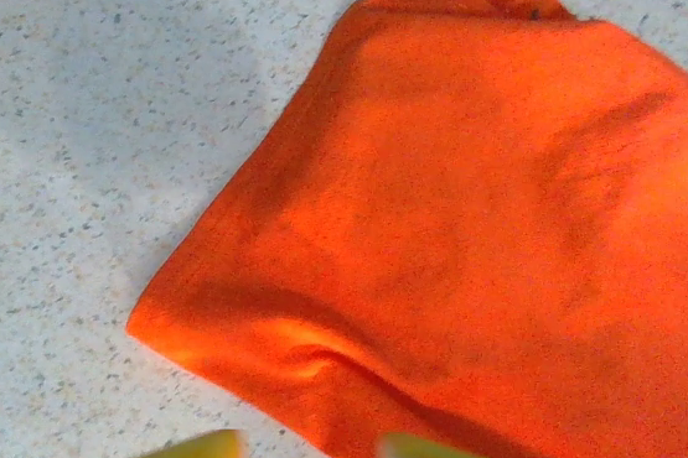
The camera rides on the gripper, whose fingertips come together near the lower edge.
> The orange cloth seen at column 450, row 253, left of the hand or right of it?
Right
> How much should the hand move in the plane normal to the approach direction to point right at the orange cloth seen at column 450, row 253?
Right 6.6 centimetres and down 2.1 centimetres
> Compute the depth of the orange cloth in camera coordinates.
23.1 centimetres
